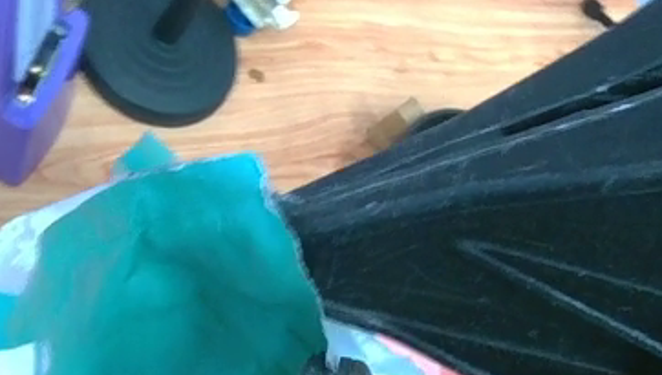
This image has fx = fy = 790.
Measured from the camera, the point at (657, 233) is 0.12 m away.
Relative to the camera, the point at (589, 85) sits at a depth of 0.12 m.
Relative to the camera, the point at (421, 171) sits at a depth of 0.12 m.
